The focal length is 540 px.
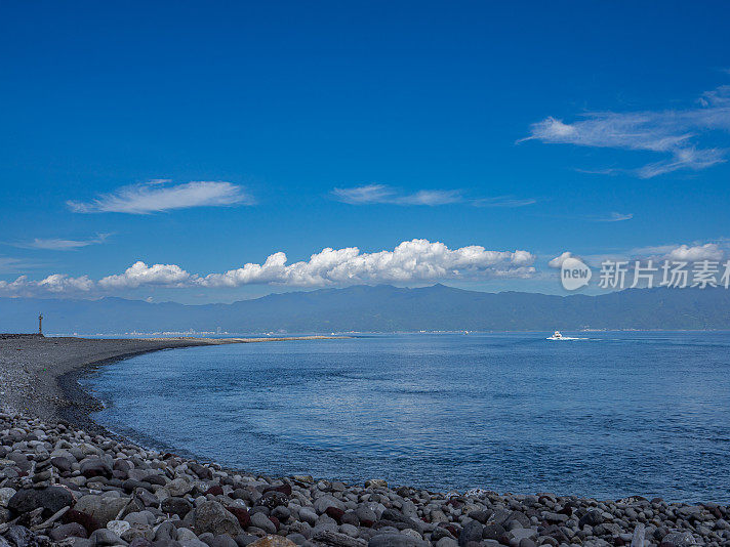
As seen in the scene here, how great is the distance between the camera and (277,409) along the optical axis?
3430 centimetres

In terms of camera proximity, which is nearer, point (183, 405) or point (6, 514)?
point (6, 514)

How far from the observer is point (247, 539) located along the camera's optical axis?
7.47 m

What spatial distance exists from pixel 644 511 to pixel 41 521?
13.2 metres

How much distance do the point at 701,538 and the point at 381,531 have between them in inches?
306

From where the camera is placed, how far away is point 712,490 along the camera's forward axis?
55.9ft

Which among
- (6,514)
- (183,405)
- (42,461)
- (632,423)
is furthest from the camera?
(183,405)

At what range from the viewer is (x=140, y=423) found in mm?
28778

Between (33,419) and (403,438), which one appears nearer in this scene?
(33,419)

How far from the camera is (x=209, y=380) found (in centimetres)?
5578

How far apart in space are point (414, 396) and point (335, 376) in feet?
70.0

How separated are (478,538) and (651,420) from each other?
25.2 m

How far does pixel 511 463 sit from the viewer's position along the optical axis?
20224mm

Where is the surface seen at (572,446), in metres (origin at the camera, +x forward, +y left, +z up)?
(23.20, -8.95, -7.47)

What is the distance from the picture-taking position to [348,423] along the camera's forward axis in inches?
1137

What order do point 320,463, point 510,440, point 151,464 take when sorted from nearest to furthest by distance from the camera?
point 151,464, point 320,463, point 510,440

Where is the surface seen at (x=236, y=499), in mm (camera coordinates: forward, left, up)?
(10121, 2379, -4195)

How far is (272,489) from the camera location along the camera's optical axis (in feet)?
36.4

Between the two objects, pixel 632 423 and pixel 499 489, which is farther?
pixel 632 423

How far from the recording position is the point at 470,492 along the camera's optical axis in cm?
1584

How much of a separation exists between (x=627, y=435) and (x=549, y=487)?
34.0 feet

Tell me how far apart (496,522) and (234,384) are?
4385 centimetres

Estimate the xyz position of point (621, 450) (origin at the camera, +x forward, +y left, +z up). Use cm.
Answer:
(2248, -1076, -742)
